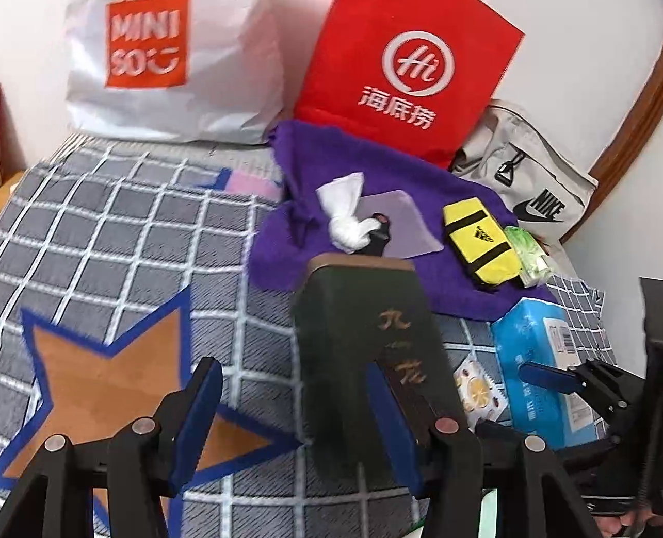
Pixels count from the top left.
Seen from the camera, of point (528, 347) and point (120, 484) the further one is point (528, 347).
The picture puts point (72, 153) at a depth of 22.6 centimeters.
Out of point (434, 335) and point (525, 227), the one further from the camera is point (525, 227).
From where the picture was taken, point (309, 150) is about 34.5 centimeters away.
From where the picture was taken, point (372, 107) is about 35.1 centimeters away.
